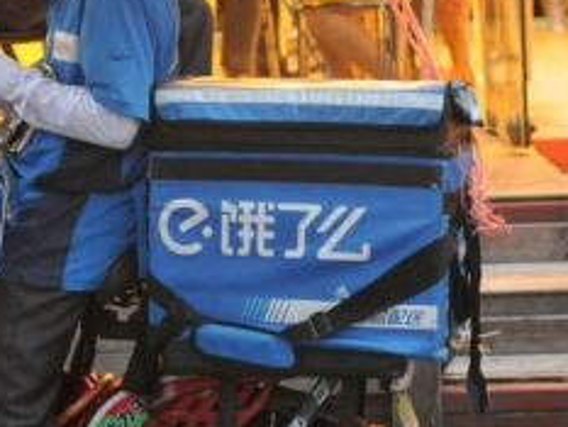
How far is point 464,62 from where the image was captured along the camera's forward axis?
19151 mm

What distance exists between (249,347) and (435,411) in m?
3.52

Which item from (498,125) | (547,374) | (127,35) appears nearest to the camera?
(127,35)

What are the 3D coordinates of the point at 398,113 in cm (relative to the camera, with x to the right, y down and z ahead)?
(24, -21, 916)

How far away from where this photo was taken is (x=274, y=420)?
9752 mm

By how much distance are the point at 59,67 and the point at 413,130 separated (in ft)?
2.69

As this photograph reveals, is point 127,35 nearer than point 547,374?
Yes

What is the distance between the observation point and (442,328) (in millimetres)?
9306

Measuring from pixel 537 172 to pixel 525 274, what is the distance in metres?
1.79

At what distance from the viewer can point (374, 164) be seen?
362 inches

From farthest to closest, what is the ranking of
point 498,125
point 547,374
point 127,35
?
point 498,125, point 547,374, point 127,35

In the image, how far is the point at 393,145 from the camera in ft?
30.2

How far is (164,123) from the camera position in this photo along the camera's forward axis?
935 centimetres

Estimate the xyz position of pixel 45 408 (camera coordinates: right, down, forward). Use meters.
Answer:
(-0.52, 0.42, 9.59)

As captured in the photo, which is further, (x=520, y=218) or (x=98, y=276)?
(x=520, y=218)

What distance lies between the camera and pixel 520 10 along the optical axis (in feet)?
59.3

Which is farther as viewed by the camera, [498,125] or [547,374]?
[498,125]

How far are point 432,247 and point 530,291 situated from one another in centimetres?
488

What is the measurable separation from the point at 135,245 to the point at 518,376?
395cm

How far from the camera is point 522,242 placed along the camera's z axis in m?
14.7

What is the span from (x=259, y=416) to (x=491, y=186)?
228 inches

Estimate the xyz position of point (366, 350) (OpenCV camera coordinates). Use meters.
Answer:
(0.17, 0.29, 9.35)

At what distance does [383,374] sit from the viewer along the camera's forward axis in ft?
30.9
